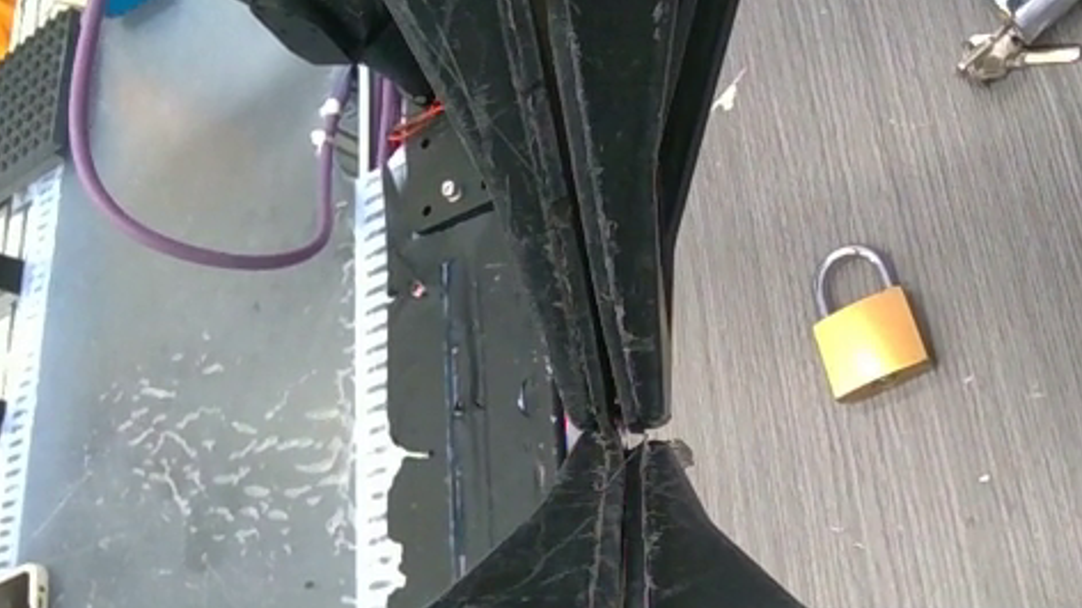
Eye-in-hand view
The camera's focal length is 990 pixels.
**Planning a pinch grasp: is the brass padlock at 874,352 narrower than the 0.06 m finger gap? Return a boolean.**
true

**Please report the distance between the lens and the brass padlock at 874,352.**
0.350 m

